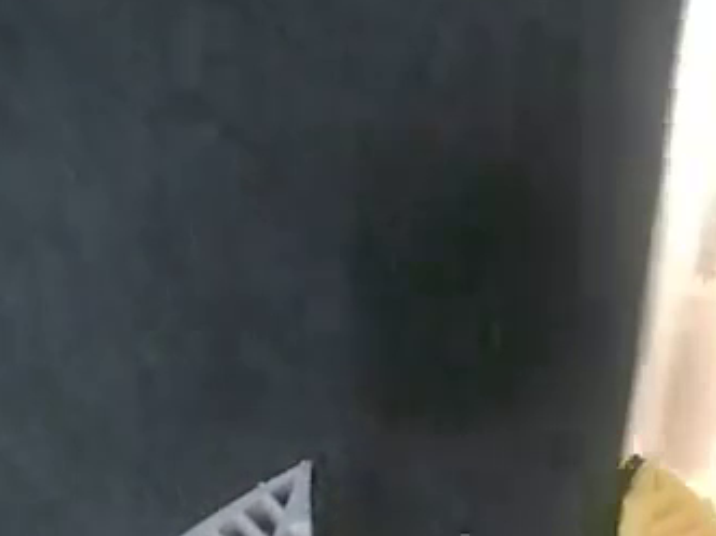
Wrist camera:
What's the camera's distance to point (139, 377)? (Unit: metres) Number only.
0.131

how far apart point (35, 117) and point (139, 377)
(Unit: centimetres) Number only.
3.5

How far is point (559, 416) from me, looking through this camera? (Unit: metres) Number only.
0.133

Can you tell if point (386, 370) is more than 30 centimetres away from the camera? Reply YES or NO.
NO

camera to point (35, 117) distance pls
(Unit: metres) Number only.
0.119

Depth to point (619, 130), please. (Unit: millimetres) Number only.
118

